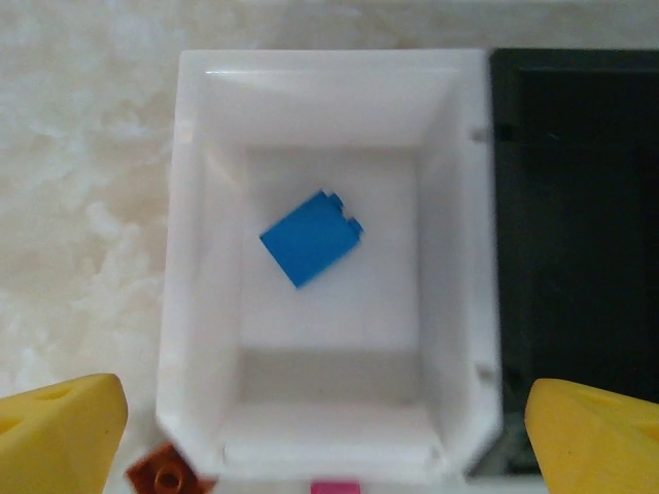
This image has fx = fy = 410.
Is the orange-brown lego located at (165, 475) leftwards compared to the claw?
Yes.
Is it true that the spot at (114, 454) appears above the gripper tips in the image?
No.
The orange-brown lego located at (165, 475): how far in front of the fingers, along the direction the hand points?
0.059 m.
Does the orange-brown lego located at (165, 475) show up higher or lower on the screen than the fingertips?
Lower.
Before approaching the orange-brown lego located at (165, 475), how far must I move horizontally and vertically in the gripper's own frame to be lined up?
0.079 m left / 0.115 m down.
